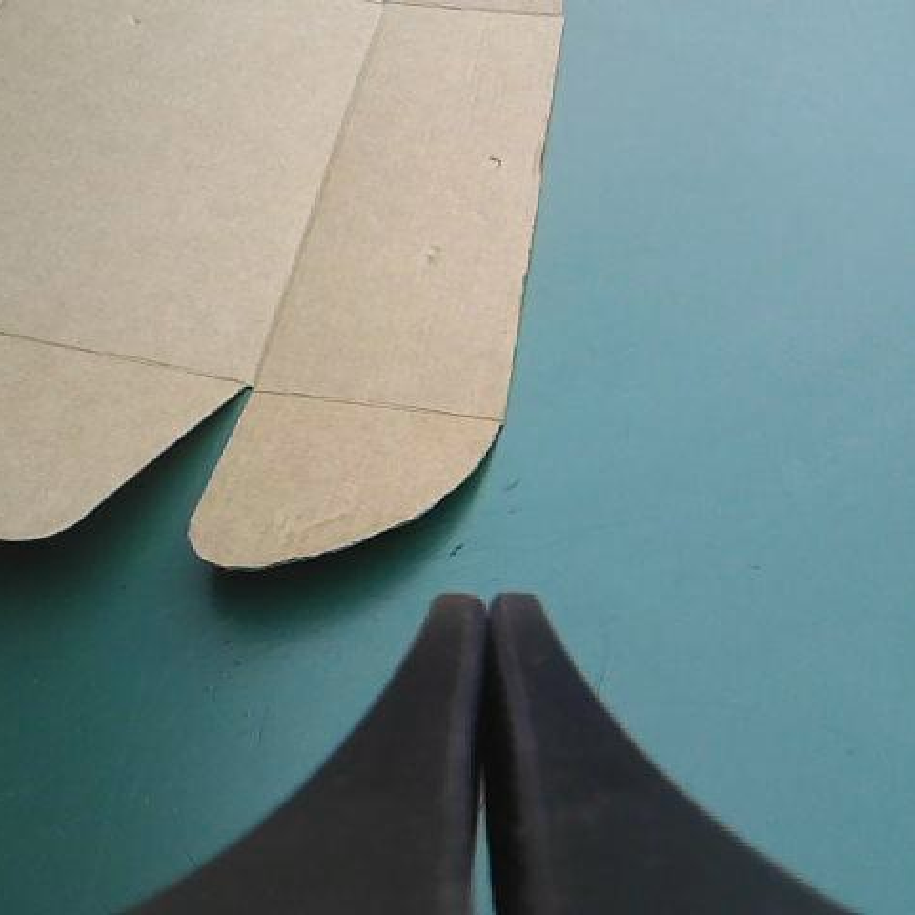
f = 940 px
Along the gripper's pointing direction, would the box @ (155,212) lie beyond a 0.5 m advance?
No.

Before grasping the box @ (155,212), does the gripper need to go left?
Yes.

